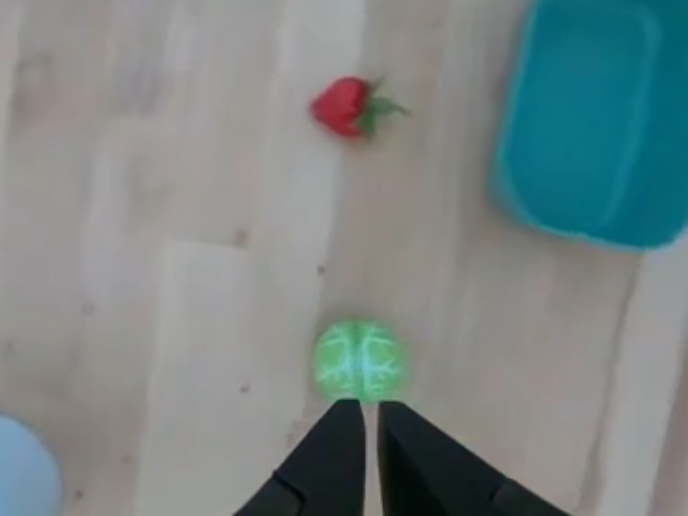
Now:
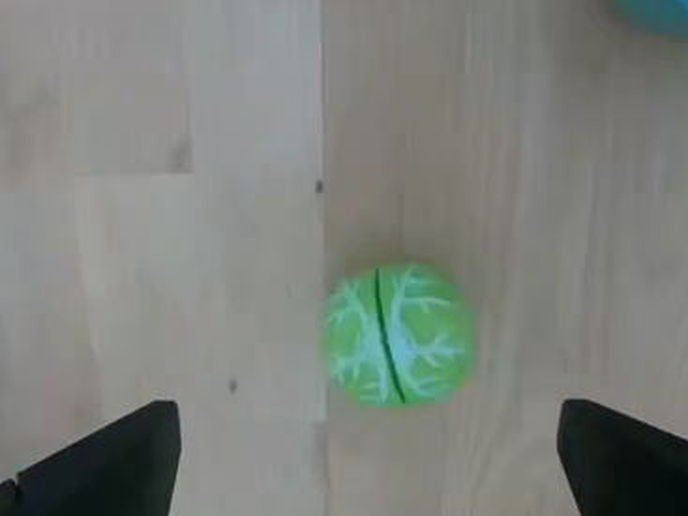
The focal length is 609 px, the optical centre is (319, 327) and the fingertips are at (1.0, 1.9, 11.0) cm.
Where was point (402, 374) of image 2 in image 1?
[365, 380]
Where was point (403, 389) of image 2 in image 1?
[366, 389]
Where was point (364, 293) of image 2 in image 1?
[348, 332]
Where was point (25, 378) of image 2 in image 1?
[97, 366]
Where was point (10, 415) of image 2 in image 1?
[77, 392]
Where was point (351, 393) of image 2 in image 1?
[332, 390]
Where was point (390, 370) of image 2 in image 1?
[358, 377]
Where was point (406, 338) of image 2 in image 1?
[369, 360]
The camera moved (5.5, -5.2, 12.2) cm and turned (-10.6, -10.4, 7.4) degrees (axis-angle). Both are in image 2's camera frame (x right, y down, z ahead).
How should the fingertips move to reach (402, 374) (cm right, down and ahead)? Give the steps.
In image 1: (365, 380)
Lens distortion: small
Corrected for the turn = (365, 380) rotated by (10.6, 10.4, -7.4) degrees = (479, 253)
Parallax in y = 253 - 374 = -121 px
Pixels from centre = 253 - 327 = -74 px
Depth = (focal length · move down - pixels from centre · move ahead) / parallax = (609 · (-5.2) - (-74) · 12.2) / (-121) = (-3166.8 - (-902.8)) / (-121) = -2264 / (-121) = 18.7 cm
Right of the camera = (x - centre x) · depth / focal length = (402 - 319) · 18.7 / 609 = 2.5 cm
Down from the camera = (y - centre y) · depth / focal length = (374 - 327) · 18.7 / 609 = 1.4 cm
From the fingertips = (right, down, depth) - fingertips = (2.5, 1.4, 18.7) - (1.0, 1.9, 11.0) = (1.5, -0.5, 7.7) cm
If I closed now, would that point be between the fingertips? no
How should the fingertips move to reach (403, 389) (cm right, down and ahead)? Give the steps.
In image 1: (366, 389)
Lens distortion: small
Corrected for the turn = (366, 389) rotated by (10.6, 10.4, -7.4) degrees = (481, 262)
Parallax in y = 262 - 389 = -127 px
Pixels from centre = 262 - 327 = -65 px
Depth = (focal length · move down - pixels from centre · move ahead) / parallax = (609 · (-5.2) - (-65) · 12.2) / (-127) = (-3166.8 - (-793)) / (-127) = -2373.8 / (-127) = 18.7 cm
Right of the camera = (x - centre x) · depth / focal length = (403 - 319) · 18.7 / 609 = 2.6 cm
Down from the camera = (y - centre y) · depth / focal length = (389 - 327) · 18.7 / 609 = 1.9 cm
From the fingertips = (right, down, depth) - fingertips = (2.6, 1.9, 18.7) - (1.0, 1.9, 11.0) = (1.6, 0.0, 7.7) cm
If I closed now, would that point be between the fingertips? no
